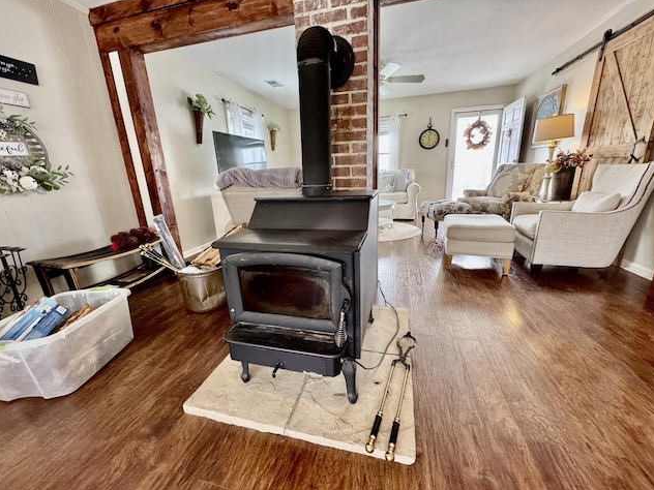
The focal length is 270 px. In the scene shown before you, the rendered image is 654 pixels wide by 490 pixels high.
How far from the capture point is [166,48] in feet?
7.29

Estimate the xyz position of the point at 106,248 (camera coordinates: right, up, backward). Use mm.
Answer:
(-1784, -28, -2200)

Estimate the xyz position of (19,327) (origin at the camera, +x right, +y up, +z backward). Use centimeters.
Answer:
(-150, -40, -133)

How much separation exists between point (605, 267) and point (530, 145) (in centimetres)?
294

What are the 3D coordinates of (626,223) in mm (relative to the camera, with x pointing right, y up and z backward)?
(2310, 164, -2086)

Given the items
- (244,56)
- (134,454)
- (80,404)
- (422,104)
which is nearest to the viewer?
(134,454)

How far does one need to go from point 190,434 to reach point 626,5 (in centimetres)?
461

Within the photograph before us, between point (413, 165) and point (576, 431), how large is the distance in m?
5.45

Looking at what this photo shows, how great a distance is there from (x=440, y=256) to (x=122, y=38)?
3462mm

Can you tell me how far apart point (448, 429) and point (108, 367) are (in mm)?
1669

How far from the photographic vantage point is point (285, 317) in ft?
3.72

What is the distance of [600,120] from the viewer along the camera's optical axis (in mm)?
2748

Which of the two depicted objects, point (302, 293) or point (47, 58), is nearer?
point (302, 293)

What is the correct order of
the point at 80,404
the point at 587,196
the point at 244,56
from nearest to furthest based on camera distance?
1. the point at 80,404
2. the point at 587,196
3. the point at 244,56

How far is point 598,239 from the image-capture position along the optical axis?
6.96ft

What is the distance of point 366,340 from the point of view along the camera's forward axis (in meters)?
1.55

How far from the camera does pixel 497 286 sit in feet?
7.19

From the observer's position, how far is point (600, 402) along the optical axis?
1.11 meters

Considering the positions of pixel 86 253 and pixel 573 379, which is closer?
pixel 573 379

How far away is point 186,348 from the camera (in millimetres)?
1565

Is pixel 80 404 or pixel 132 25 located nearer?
pixel 80 404

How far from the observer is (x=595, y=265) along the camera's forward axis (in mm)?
2180

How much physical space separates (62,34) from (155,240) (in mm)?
1662
